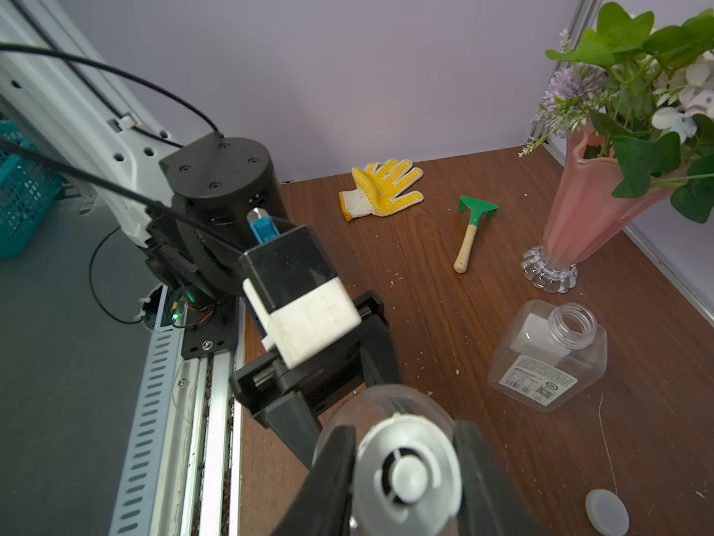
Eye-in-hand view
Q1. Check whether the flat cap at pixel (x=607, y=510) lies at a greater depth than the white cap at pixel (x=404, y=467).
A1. Yes

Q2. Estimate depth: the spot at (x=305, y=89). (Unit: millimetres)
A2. 593 millimetres

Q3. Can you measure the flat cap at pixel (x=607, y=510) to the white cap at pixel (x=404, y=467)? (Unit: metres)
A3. 0.408 metres

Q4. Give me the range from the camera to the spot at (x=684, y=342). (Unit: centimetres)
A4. 40.6 centimetres

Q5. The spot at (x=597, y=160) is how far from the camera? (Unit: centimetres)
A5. 29.8 centimetres

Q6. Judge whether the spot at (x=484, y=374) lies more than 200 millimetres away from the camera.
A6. Yes

